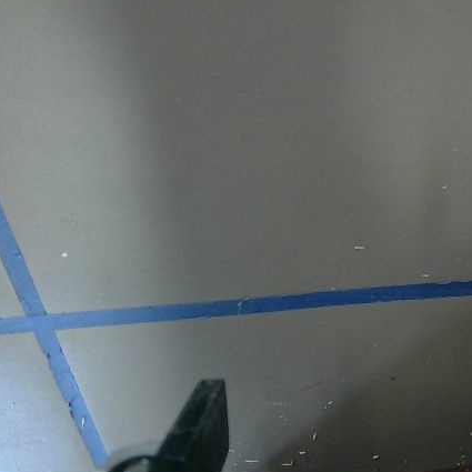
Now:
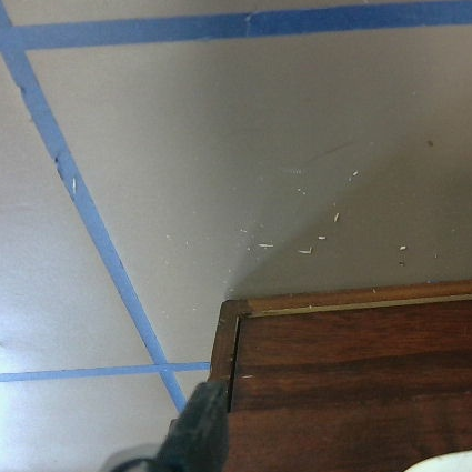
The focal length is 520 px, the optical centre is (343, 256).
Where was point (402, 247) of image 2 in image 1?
[375, 456]
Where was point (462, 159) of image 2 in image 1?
[421, 388]
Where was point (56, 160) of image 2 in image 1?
[69, 404]
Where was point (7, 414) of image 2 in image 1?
out of view
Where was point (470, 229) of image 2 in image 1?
[433, 439]
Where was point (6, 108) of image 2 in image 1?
[32, 369]
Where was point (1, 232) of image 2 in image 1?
[11, 461]
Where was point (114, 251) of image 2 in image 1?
out of view
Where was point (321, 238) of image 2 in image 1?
[301, 453]
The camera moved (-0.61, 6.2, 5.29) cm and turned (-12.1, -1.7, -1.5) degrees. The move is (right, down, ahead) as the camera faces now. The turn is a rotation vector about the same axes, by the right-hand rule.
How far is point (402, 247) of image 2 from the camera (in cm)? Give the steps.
Match in image 1: (375, 456)
Lens distortion: small
With the camera's turn undone = (375, 456) rotated by (12.1, 1.7, 1.5) degrees = (385, 339)
Shift in y = 339 - 247 = 92 px
Pixels from centre = 339 - 256 = 83 px
Depth = (focal length * move down - pixels from centre * move ahead) / shift = (520 * 6.2 - 83 * 5.29) / 92 = (3224 - 439.07) / 92 = 2784.93 / 92 = 30.3 cm
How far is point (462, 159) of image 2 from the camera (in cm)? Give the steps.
Match in image 1: (421, 388)
Lens distortion: small
With the camera's turn undone = (421, 388) rotated by (12.1, 1.7, 1.5) degrees = (432, 278)
Shift in y = 278 - 159 = 119 px
Pixels from centre = 278 - 256 = 22 px
Depth = (focal length * move down - pixels from centre * move ahead) / shift = (520 * 6.2 - 22 * 5.29) / 119 = (3224 - 116.38) / 119 = 3107.62 / 119 = 26.1 cm
